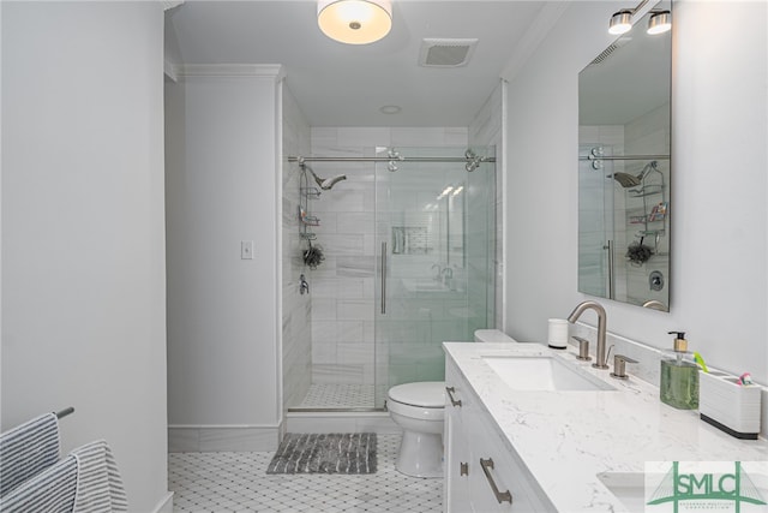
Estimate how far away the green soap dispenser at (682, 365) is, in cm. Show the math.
Endpoints: (682, 331), (679, 409)
Actual size ≈ 18.7 cm
Apparent size = √((682 − 679)² + (409 − 331)²) = 78 px
Focal length ≈ 440 px
Depth = focal length × actual size ÷ apparent size = 440 × 18.7 ÷ 78 = 105.5 cm
